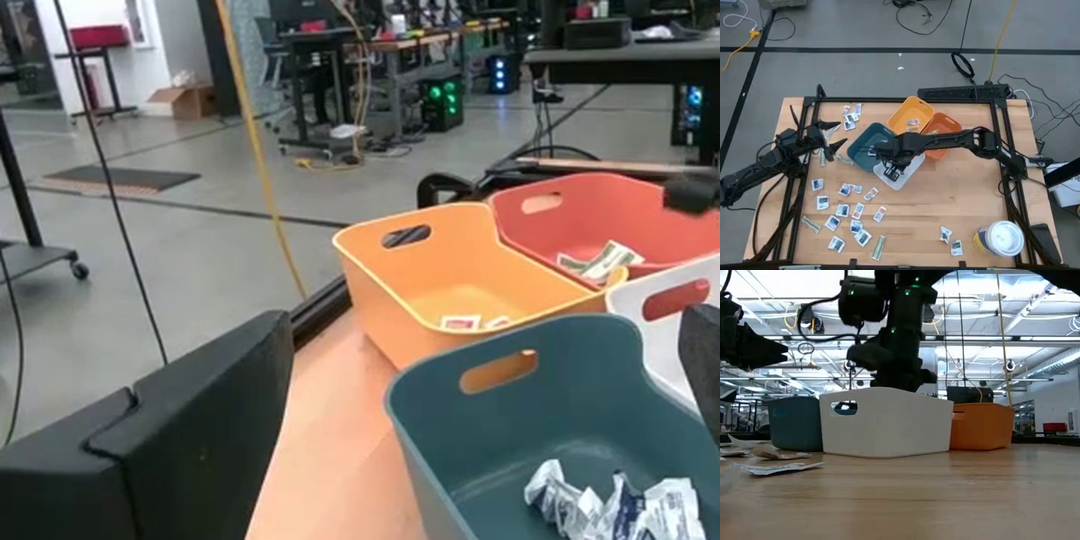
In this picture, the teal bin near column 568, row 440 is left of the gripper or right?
Right.

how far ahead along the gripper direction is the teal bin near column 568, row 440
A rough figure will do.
182 mm.

